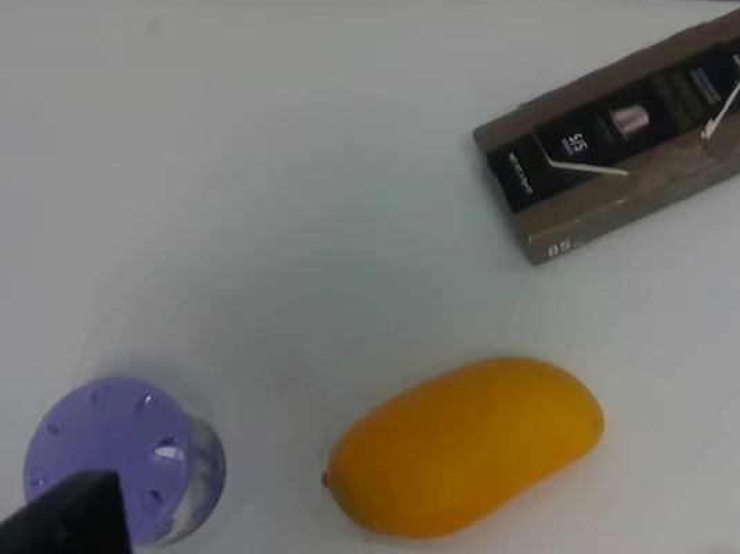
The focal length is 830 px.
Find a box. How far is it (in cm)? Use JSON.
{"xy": [649, 130], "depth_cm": 38.1}
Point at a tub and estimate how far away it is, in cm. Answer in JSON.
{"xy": [125, 456], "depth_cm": 36.1}
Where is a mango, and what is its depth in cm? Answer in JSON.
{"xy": [465, 445], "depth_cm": 33.6}
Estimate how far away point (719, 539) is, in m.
0.359
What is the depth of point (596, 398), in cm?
38.7
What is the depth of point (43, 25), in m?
0.514
